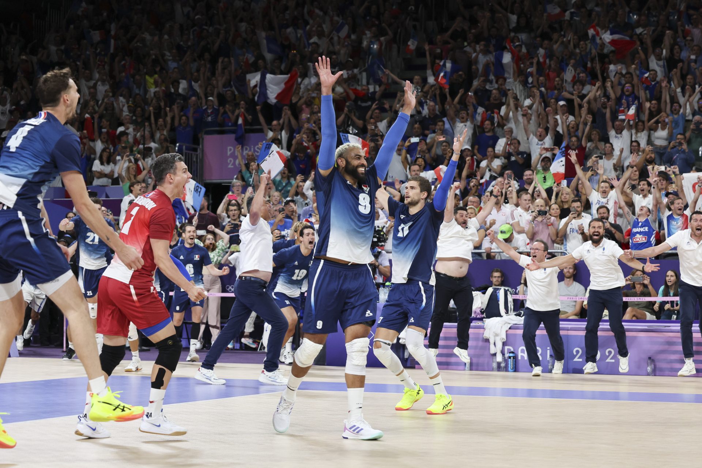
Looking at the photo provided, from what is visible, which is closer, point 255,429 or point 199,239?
point 255,429

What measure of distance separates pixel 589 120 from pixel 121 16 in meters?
16.2

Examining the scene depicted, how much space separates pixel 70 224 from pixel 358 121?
337 inches

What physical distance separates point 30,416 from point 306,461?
10.8 feet

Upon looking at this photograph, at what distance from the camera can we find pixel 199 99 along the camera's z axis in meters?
22.9

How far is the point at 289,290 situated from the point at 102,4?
1819 centimetres

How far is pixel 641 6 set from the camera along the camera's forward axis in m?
20.0

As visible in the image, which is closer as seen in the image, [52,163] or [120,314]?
[52,163]

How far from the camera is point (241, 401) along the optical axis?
849 cm

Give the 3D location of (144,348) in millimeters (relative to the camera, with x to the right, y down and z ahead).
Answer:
(-4051, 2238, 15961)

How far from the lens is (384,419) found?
285 inches

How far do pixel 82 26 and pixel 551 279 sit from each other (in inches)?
764

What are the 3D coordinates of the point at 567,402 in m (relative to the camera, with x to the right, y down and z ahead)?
(2.32, 1.80, 8.73)

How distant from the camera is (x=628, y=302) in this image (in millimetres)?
14391

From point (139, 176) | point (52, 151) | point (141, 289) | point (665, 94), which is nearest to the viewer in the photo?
point (52, 151)

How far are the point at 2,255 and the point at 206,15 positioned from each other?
21537mm

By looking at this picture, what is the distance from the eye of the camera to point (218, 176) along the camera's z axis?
21703 millimetres

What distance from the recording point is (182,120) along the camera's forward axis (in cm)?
2181

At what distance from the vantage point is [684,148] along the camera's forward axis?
15734mm

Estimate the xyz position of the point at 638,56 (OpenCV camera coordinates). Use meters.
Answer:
(6.45, -3.97, 18.28)

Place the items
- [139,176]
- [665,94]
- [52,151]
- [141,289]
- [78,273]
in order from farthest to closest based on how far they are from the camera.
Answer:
[139,176] > [665,94] > [78,273] > [141,289] > [52,151]

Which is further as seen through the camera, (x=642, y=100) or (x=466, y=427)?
(x=642, y=100)

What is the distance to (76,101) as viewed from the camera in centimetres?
561
